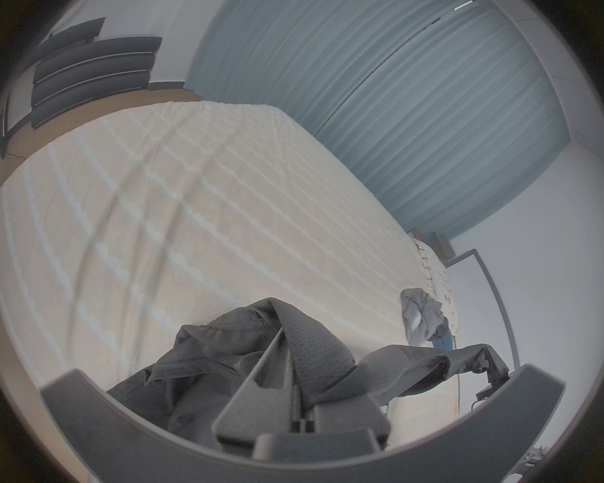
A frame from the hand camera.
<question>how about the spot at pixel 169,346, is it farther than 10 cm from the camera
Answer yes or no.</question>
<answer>yes</answer>
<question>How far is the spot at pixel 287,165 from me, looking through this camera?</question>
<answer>Somewhere near 53.3 cm.</answer>
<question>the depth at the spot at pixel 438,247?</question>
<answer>135.8 cm, roughly.</answer>
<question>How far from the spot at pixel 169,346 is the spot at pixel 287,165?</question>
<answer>approx 56.5 cm</answer>
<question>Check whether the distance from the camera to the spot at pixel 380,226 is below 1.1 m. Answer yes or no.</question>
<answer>yes</answer>
